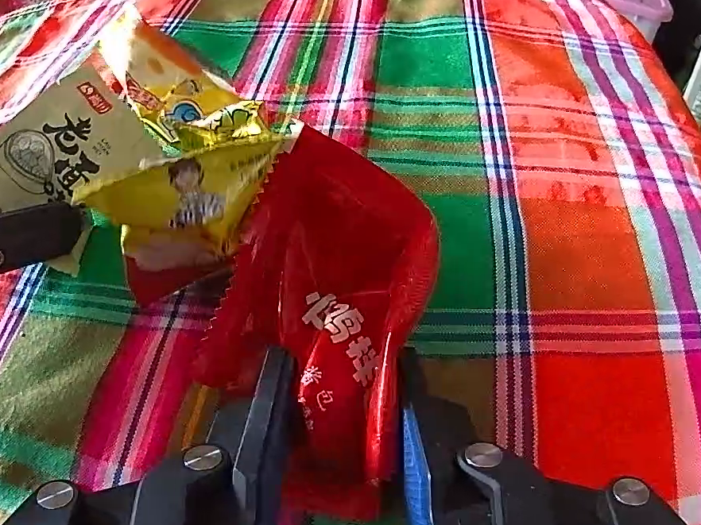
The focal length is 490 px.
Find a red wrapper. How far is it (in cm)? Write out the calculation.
Pixel: (338, 256)
Endpoints: (227, 291), (399, 349)
Span in the image = sqrt((399 - 227)^2 + (349 - 291)^2) = 182 px
Physical span ≈ 4.2 cm
Depth = focal length * physical span / span in the image = 490 * 4.2 / 182 = 11.3 cm
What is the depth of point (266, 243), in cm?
11.4
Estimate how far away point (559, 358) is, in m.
0.119
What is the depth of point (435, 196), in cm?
15.7
